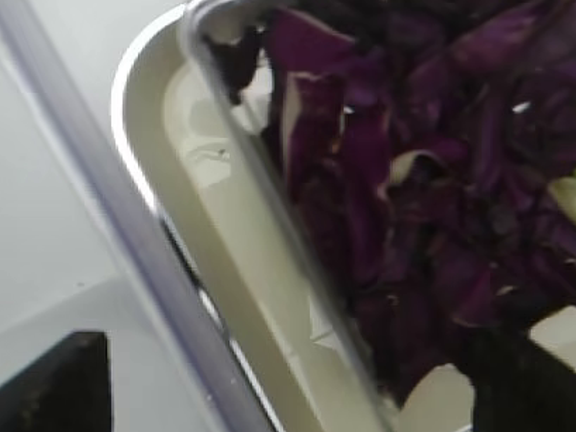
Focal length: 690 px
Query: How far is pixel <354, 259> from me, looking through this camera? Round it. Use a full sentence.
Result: The distance from the camera to pixel <354, 259> is 8 inches.
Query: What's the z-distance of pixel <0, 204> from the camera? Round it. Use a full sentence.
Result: From the viewpoint of this photo, pixel <0, 204> is 9 inches away.
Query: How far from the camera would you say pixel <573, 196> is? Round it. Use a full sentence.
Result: Seen from the camera, pixel <573, 196> lies at a depth of 8 inches.
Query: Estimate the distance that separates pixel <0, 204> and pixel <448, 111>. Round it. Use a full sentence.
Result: The Euclidean distance from pixel <0, 204> to pixel <448, 111> measures 6 inches.
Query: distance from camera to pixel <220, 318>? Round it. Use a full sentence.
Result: The estimated depth of pixel <220, 318> from the camera is 9 inches.
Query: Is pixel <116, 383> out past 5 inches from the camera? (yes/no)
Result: Yes.
